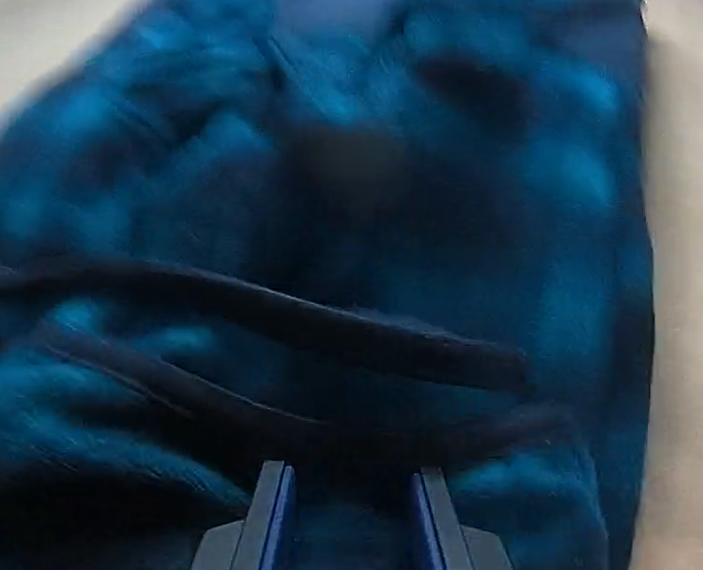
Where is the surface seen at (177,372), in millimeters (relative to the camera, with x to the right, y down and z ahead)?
(-40, 20, 128)

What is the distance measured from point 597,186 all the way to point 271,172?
0.096m

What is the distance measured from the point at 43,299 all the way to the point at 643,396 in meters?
0.172

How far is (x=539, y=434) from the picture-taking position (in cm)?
11.3

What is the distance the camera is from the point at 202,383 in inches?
4.98

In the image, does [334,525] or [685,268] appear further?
[685,268]

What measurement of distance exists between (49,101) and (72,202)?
0.079m

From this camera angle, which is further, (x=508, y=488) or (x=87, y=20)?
(x=87, y=20)

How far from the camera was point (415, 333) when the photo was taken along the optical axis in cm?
12.2

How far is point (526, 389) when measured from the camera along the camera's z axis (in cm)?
12.2

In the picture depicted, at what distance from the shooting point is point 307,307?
129 mm

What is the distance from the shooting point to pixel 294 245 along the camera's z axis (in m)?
0.159

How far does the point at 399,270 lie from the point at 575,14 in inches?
6.91

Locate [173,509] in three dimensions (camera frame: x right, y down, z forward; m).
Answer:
(-0.039, 0.048, 0.114)

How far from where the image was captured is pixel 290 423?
0.121m

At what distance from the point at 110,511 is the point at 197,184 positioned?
104mm

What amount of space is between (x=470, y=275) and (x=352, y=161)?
0.151ft

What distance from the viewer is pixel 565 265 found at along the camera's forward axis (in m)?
0.143

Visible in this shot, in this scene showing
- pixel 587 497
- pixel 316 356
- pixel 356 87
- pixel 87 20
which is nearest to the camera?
pixel 587 497

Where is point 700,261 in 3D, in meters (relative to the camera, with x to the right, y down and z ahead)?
(0.116, -0.010, 0.168)

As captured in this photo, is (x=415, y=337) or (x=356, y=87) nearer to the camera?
(x=415, y=337)

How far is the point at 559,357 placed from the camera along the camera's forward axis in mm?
128

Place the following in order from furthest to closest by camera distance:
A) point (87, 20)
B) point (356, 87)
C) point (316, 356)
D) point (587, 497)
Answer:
point (87, 20)
point (356, 87)
point (316, 356)
point (587, 497)
